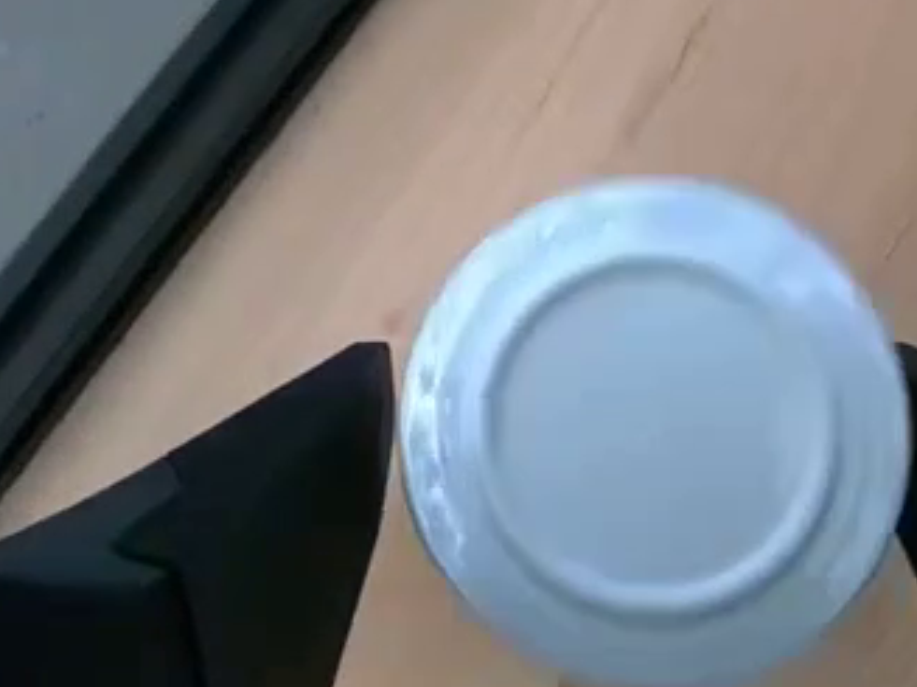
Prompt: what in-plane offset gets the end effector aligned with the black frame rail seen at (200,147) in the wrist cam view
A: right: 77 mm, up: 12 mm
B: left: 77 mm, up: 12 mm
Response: B

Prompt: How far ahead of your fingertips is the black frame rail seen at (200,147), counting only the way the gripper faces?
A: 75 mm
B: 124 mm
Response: A

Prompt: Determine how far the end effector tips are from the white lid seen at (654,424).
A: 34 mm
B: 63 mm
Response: A

